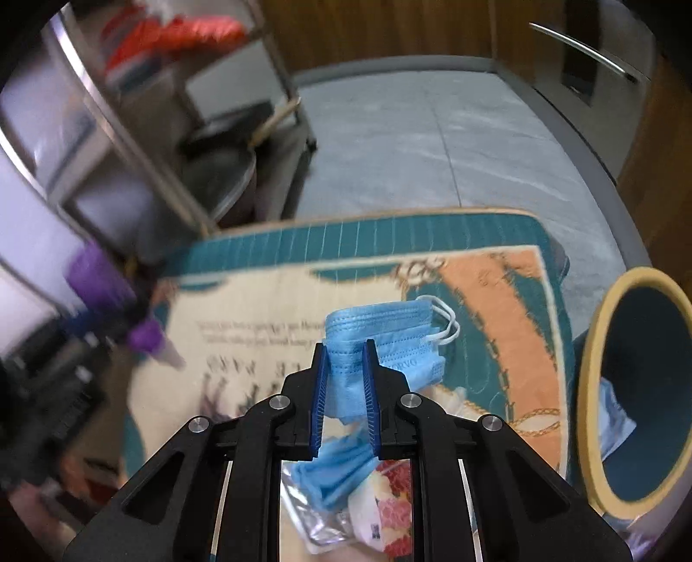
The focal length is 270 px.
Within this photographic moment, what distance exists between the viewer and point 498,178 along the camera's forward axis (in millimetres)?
566

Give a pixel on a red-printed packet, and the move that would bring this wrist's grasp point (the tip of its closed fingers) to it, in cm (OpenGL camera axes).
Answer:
(389, 510), offset (2.7, -10.9, 0.4)

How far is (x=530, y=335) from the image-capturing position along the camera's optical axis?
0.18 metres

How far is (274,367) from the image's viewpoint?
0.766ft

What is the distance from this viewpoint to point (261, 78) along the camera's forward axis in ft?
3.26

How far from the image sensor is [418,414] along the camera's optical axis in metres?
0.07

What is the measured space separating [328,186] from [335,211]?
104 mm

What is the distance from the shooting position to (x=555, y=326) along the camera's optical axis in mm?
178

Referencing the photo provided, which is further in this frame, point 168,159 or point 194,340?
point 168,159

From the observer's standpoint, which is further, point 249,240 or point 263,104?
point 263,104

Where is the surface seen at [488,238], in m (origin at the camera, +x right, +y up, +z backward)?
(0.140, 0.046, -0.233)

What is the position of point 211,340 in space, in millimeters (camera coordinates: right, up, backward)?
(-148, -60, -262)

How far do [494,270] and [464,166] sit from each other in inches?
20.64

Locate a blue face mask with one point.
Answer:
(389, 341)

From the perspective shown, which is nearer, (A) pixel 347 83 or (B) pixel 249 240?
(B) pixel 249 240

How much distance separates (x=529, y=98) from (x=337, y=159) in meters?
0.86

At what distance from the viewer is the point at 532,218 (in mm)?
237

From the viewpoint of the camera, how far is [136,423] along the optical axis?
230 mm

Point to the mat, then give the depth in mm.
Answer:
(497, 302), 206 mm

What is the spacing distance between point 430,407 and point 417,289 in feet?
0.55
